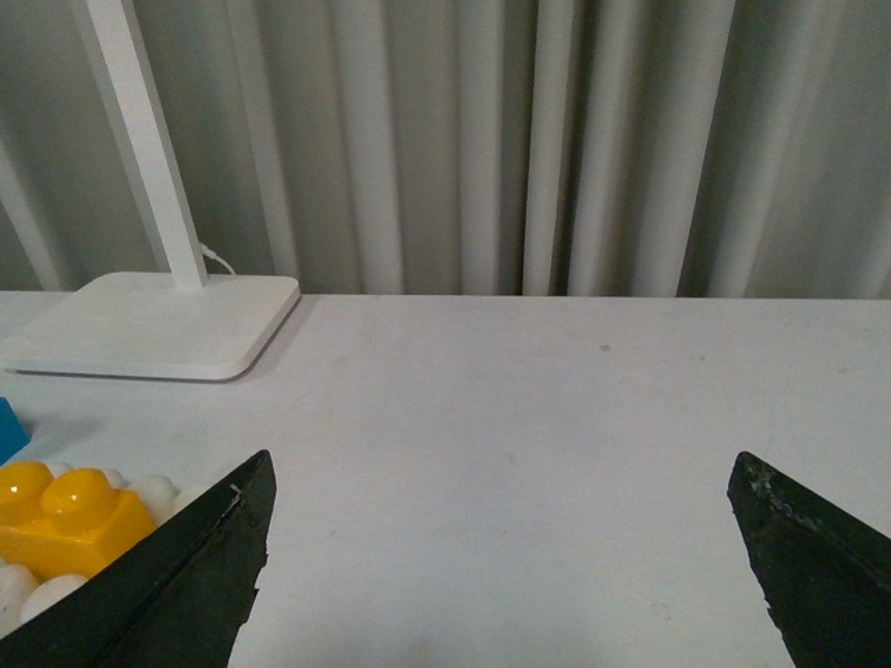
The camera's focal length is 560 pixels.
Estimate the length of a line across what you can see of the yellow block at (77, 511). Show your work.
True span ≈ 4.6 cm
Opposite edges: (77, 469), (77, 572)
Span in pixels = 572 - 469 = 103 px
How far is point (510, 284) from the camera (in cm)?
58.3
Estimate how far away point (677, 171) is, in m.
0.487
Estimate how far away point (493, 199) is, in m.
0.520
